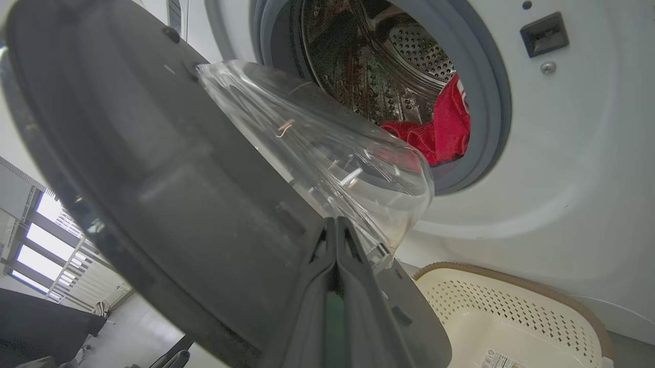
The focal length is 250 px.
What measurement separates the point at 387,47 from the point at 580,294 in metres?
0.567

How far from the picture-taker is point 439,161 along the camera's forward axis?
37.5 centimetres

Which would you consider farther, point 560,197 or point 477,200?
point 477,200

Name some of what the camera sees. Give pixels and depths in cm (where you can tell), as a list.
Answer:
- clothes [440,133]: 35.7 cm
- grey rubber ring [491,102]
- perforated steel drum [399,51]
- barred window [46,240]

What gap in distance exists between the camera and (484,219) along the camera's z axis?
328 millimetres

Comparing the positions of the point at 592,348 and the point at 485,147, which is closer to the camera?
the point at 485,147

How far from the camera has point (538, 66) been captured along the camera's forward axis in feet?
0.522

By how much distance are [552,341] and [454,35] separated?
0.480 metres

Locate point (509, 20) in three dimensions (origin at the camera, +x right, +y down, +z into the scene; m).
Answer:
(0.115, -0.101, 0.150)

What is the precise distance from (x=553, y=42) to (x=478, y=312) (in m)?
0.508

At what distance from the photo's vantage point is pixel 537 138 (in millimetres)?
199

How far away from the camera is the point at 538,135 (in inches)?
7.72

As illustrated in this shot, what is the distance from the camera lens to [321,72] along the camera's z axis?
442mm

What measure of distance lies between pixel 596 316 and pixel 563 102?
0.314m

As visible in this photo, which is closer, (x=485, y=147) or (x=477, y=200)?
(x=485, y=147)

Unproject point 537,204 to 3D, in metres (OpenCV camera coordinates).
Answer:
(0.216, 0.023, 0.250)

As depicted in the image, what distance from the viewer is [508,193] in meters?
0.267

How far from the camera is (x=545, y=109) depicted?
0.582 feet
